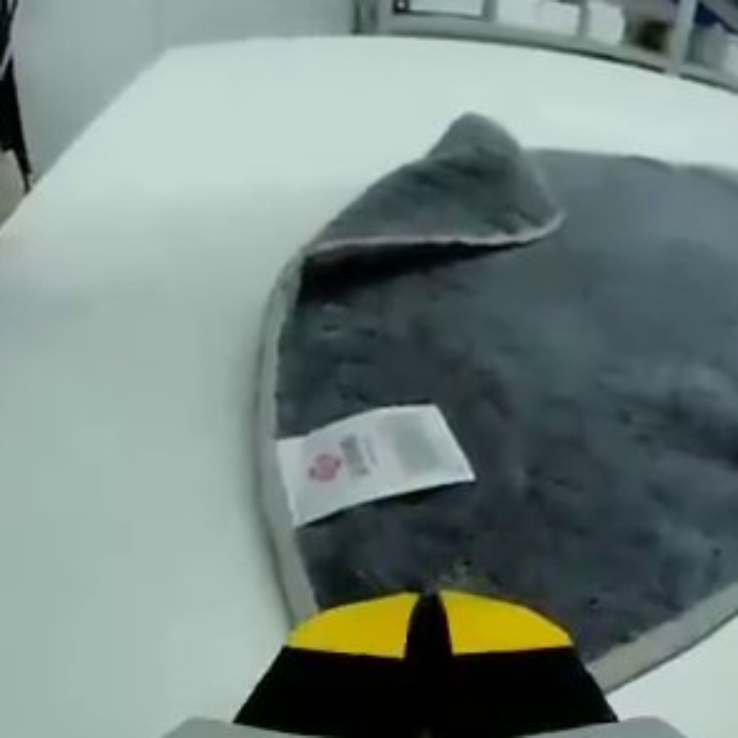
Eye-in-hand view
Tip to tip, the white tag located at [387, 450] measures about 51 millimetres.
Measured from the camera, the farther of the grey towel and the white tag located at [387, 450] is the grey towel.
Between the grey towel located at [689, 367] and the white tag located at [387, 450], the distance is 128 millimetres.
